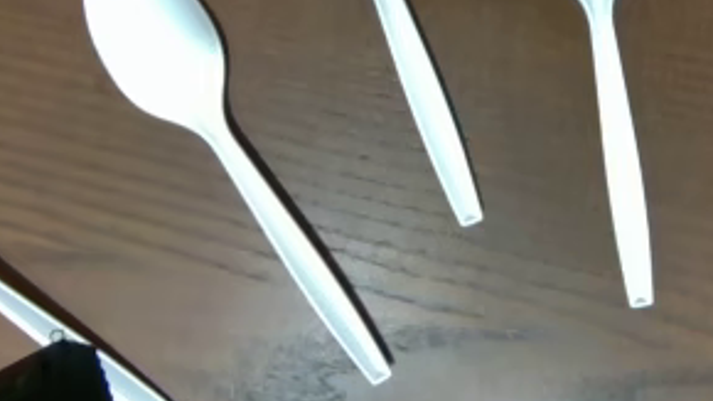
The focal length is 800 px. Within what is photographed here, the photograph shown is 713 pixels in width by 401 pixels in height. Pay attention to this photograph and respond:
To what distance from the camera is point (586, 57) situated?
0.25 metres

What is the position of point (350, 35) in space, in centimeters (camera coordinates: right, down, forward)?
(-0.2, -5.4, 26.0)

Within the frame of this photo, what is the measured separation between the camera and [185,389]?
0.29m

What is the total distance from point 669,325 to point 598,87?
87 mm

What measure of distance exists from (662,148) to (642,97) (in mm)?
19

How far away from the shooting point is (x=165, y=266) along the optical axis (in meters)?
0.28

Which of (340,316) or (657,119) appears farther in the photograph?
(340,316)

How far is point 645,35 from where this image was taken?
248mm

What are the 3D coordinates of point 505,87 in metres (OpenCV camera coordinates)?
(0.049, -0.037, 0.257)

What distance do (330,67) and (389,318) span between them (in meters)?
0.09

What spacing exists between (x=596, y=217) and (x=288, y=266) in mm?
105

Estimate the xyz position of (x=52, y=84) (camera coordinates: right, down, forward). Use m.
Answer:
(-0.099, -0.039, 0.275)

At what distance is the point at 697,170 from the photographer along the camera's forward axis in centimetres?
25.6

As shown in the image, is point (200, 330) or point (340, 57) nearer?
point (340, 57)

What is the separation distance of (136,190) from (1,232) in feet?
0.16

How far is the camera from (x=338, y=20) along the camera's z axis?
259 mm

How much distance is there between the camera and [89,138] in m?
0.28

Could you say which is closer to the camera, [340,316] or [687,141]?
[687,141]

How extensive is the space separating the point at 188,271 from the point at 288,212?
1.59 inches

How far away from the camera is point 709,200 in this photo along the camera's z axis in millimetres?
258

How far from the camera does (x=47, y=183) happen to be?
0.28 m
